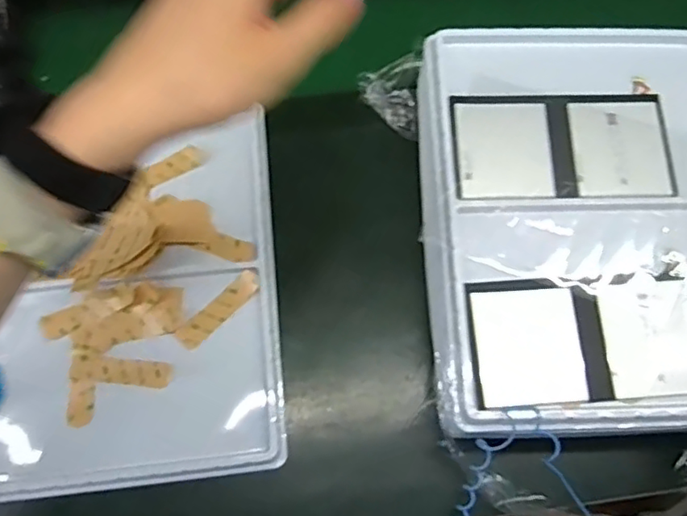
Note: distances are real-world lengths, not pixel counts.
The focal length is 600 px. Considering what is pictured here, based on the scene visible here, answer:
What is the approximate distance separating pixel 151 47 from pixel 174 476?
32.5cm

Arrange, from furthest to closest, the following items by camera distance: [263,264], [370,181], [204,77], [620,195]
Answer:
[370,181]
[263,264]
[620,195]
[204,77]

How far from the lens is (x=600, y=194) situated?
46.2 cm

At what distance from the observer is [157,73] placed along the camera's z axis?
26.9 cm

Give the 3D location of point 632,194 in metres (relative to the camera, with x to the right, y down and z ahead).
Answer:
(0.226, -0.050, 0.460)

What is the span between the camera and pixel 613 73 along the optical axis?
1.637 feet

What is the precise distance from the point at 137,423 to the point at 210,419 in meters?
0.059

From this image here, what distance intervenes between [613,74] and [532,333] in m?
0.228

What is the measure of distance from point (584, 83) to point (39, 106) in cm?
41.0

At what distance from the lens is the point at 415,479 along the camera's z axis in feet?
1.508

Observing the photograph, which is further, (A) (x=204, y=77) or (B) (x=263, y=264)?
(B) (x=263, y=264)

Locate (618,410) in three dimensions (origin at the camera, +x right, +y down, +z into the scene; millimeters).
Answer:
(190, 105, 404)

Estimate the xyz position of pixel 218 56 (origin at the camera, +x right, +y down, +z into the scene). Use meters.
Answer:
(-0.055, -0.090, 0.273)

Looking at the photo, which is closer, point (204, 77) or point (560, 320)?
point (204, 77)

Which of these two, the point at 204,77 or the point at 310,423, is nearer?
the point at 204,77

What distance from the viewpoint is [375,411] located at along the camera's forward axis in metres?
0.491

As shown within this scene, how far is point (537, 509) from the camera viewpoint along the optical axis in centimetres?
45.2

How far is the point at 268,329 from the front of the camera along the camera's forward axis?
1.633 ft

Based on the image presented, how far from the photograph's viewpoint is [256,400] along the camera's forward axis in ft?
1.571

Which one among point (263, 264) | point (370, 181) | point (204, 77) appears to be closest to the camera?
point (204, 77)

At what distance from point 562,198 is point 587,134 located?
0.063 meters

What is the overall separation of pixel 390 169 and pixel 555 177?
0.542 feet

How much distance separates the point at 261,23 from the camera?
0.276m
